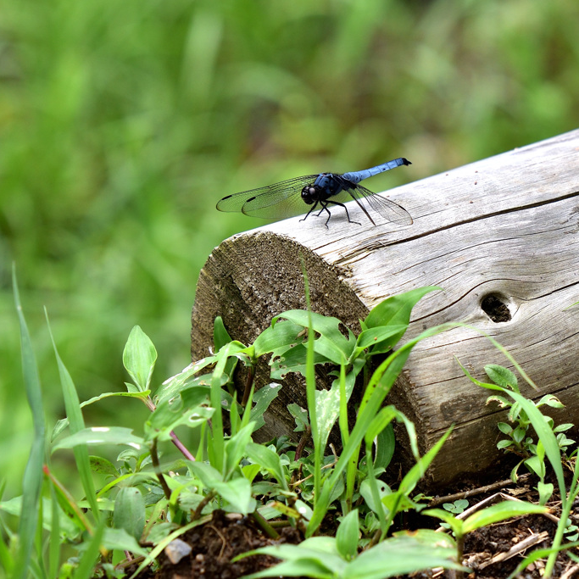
Q1. Let me know the length of the blue dragonfly.
A1. Roughly 3.2 inches.

Q2. What depth does the camera see the small plant at (522,428) at?
A2. Looks like 12.7 inches.

